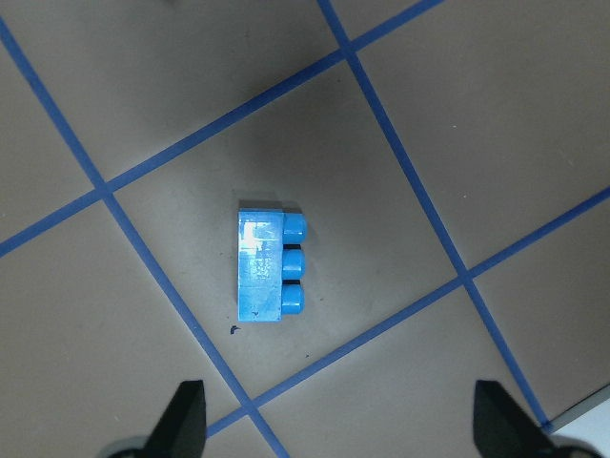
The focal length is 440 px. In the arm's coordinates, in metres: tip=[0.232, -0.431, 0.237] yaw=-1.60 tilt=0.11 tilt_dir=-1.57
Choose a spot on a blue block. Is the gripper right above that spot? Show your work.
Blue block: at (268, 264)
Spot straight below the gripper: (296, 270)
Offset right in the picture ≈ -0.024 m
Offset up in the picture ≈ 0.007 m
Picture right, in the arm's axes = (cos(yaw), sin(yaw)) = (cos(-1.60), sin(-1.60)) = (-0.029, -1.000)
Picture up, in the arm's axes = (-sin(yaw), cos(yaw)) = (1.000, -0.029)
Move = offset right × picture right + offset up × picture up = -0.024 × (-0.029, -1.000) + 0.007 × (1.000, -0.029) = (0.008, 0.024) m
Goal = tip + move = (0.232, -0.431) + (0.008, 0.024) = (0.240, -0.407) m
Length of the move = √(0.008² + 0.024²) = 0.025 m
Lined up (within 0.02 m)? 0.025 ≥ 0.02, so no
